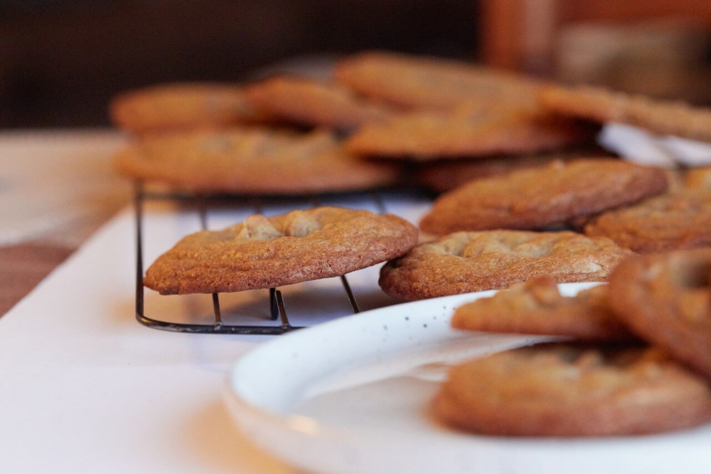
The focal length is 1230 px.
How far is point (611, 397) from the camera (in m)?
0.218
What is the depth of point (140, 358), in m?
0.280
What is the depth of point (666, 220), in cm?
31.1
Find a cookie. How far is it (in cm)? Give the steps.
Location: (253, 162)
Edges: (116, 158), (398, 169)
Span in pixels = √((398 - 116)² + (169 - 158)²) = 282 px
Actual span ≈ 9.3 cm
Depth = focal length × actual span / span in pixels = 1230 × 9.3 / 282 = 40.6 cm
